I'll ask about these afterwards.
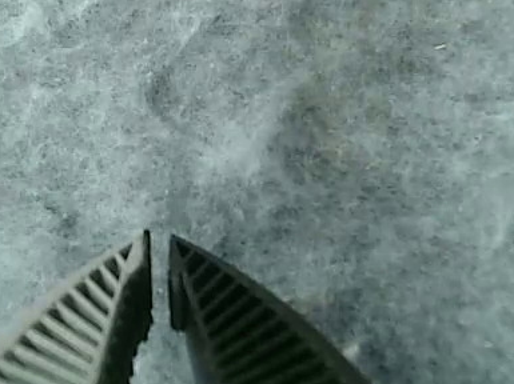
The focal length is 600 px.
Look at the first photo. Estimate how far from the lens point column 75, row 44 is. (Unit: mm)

About 160 mm

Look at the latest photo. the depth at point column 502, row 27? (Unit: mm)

About 163 mm

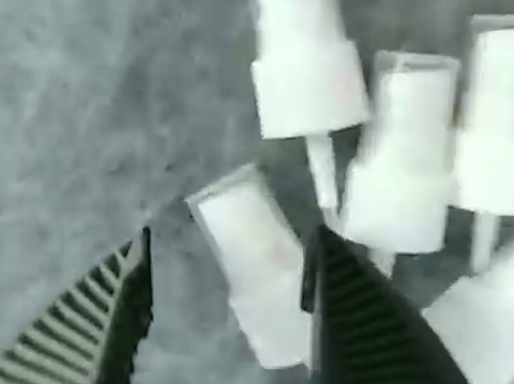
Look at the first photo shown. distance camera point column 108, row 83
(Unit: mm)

About 157 mm

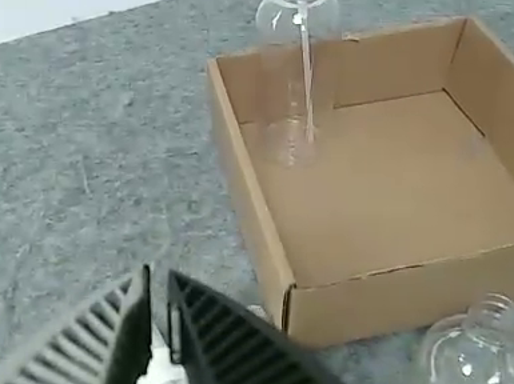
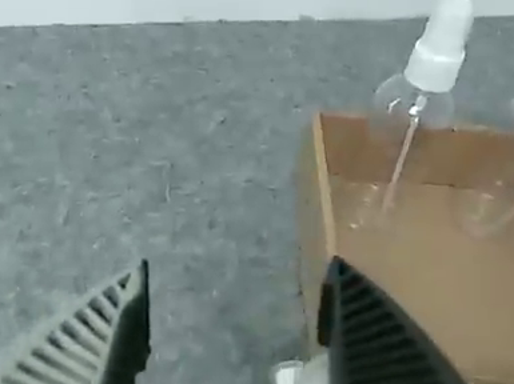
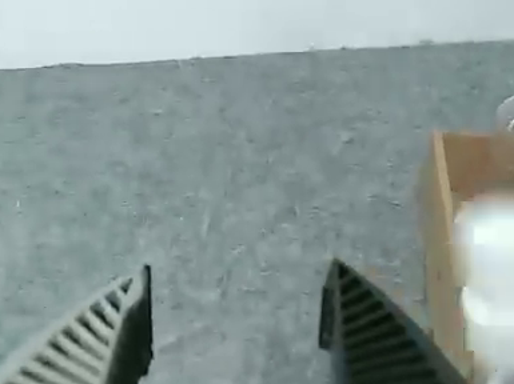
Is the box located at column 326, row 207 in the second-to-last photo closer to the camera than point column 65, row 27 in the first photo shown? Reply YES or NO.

NO

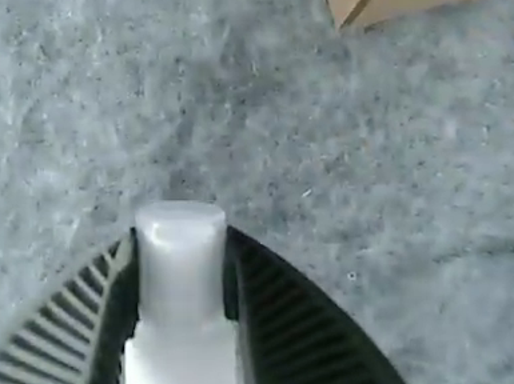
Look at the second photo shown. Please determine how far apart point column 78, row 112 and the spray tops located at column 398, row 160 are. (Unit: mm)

About 70 mm

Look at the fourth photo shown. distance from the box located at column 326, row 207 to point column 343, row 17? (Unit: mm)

About 292 mm

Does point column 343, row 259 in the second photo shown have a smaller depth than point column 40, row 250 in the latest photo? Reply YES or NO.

YES

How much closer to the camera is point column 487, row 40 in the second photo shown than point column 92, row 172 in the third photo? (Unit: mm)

246 mm

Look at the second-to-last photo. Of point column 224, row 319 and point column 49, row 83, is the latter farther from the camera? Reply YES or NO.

YES

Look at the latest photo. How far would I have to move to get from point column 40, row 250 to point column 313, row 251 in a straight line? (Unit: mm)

About 75 mm

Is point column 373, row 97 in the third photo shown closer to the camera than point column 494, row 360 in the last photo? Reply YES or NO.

NO

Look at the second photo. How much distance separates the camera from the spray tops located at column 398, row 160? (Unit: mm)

About 125 mm

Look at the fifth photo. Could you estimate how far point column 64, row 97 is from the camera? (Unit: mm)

About 520 mm

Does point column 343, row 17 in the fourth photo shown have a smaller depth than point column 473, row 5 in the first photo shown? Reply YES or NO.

NO

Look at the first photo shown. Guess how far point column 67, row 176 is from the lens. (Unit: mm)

About 152 mm

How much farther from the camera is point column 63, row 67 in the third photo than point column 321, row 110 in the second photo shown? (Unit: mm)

339 mm

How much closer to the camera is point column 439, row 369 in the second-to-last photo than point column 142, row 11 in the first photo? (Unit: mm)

66 mm

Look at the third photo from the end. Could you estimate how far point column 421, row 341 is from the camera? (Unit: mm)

About 102 mm

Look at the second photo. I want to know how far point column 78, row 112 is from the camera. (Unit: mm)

About 132 mm

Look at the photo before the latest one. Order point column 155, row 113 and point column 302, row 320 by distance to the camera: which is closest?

Point column 302, row 320

